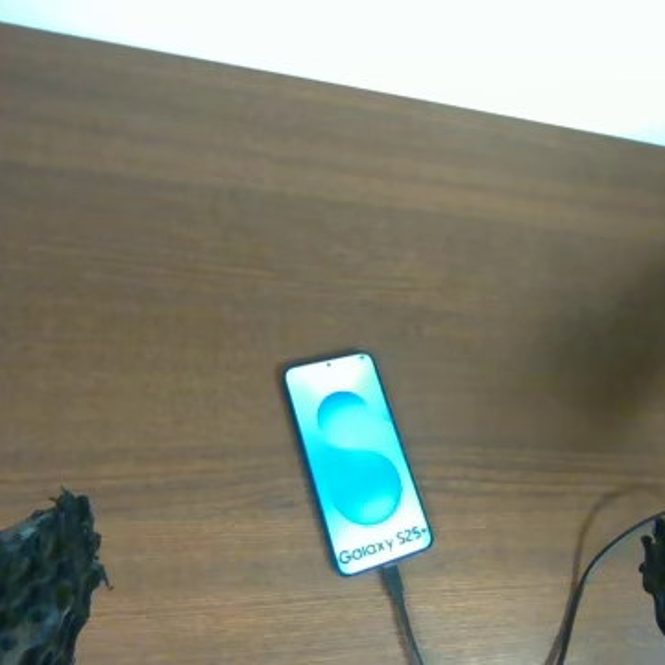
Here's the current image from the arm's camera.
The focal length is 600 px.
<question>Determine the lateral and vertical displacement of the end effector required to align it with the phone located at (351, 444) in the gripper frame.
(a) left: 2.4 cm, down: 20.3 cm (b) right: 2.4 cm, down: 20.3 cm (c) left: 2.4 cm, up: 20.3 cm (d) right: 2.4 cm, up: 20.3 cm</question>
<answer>a</answer>
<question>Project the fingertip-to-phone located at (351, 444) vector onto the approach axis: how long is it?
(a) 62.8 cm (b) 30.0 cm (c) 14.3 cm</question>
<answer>b</answer>
